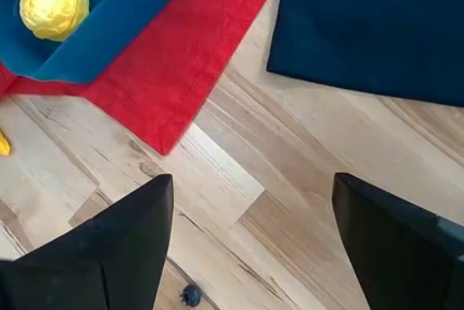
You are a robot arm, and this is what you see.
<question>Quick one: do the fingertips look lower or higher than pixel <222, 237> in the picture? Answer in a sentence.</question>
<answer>In the picture, the fingertips appear higher than pixel <222, 237>.</answer>
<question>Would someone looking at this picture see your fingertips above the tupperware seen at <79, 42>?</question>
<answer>No.</answer>
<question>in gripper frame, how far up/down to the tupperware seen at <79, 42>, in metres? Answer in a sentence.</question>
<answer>The up/down offset of the tupperware seen at <79, 42> from the tool axis, in the tool frame, is 0.028 metres up.</answer>
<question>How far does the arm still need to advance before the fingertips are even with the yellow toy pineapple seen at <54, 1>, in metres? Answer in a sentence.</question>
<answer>In the pointing direction, the distance still to close between the jaws and the yellow toy pineapple seen at <54, 1> is 0.171 metres.</answer>
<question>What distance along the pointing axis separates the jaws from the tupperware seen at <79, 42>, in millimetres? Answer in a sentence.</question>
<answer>Along the tool axis, the tupperware seen at <79, 42> sits beyond the tool tip by 143 millimetres.</answer>
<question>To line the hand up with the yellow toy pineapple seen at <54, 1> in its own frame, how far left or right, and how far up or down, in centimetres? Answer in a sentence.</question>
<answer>Aligning the claw with the yellow toy pineapple seen at <54, 1> in the gripper's frame takes 13.5 centimetres left and 5.4 centimetres up.</answer>
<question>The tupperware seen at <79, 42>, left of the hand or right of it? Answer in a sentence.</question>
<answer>To grasp the tupperware seen at <79, 42>, the jaws have to slide left.</answer>
